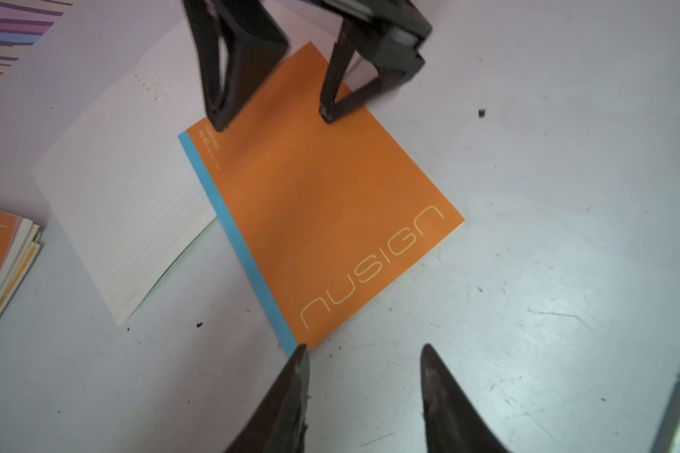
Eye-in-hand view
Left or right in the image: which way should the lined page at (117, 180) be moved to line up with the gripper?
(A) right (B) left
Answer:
A
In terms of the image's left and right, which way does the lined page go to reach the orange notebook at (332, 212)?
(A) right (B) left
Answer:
A
